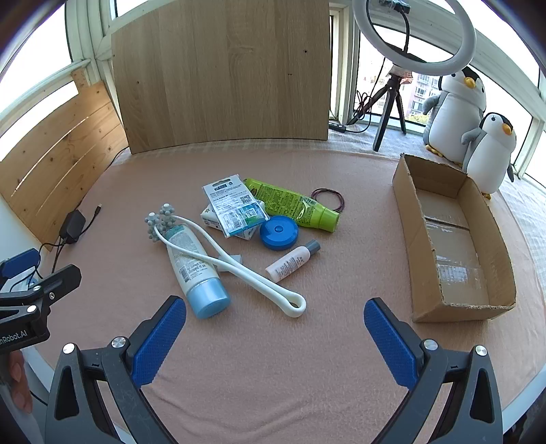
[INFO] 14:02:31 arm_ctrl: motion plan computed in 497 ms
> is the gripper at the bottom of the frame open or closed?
Open, both of them
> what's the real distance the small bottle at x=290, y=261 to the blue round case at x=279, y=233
Straight line: 4.6 cm.
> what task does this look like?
Probably packing the items into the box
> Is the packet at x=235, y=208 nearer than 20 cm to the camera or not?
no
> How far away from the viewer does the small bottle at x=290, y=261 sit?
It's 23.5 cm away.
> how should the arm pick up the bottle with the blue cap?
Move the white brush-like tool off it first, then grip it gently around the body.
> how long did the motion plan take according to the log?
The motion plan took 497 ms.
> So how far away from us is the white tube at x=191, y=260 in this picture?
That's 23.2 cm.
